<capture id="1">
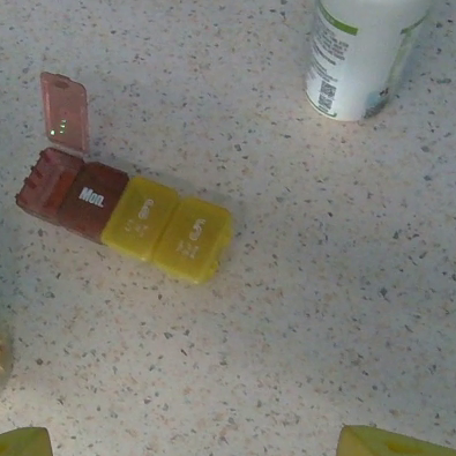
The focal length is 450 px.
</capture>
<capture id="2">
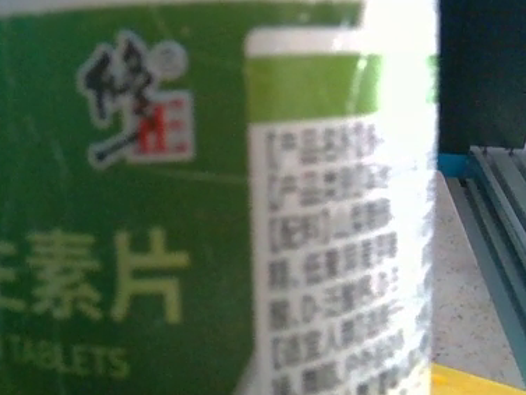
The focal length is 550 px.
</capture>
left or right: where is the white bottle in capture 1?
right

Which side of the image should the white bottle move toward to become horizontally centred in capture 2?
right

